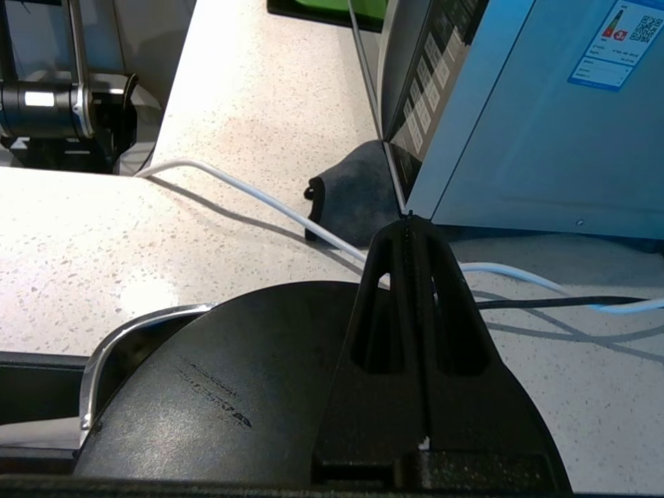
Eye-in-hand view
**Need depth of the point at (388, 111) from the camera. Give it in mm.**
about 441 mm

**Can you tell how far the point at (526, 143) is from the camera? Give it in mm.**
about 341 mm

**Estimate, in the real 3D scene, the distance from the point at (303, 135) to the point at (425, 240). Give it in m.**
about 0.387 m

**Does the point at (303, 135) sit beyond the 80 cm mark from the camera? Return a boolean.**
false

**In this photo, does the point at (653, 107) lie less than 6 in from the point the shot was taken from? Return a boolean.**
false

